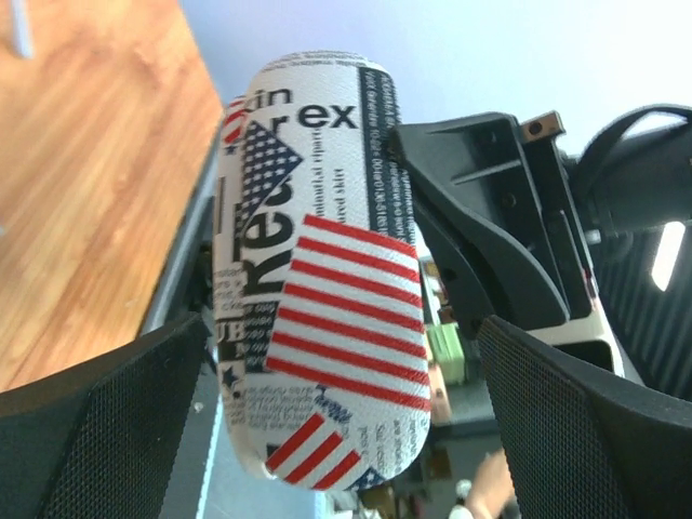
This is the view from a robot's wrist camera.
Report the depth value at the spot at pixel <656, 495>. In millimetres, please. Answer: About 65mm from the camera.
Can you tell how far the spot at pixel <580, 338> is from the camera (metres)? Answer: About 0.21m from the camera.
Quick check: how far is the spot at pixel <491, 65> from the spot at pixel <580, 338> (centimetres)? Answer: It comes to 51cm.
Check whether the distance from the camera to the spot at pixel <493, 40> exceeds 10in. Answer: yep
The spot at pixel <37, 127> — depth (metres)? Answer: It's roughly 0.27m from the lens.
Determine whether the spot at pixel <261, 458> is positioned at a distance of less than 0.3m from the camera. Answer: yep
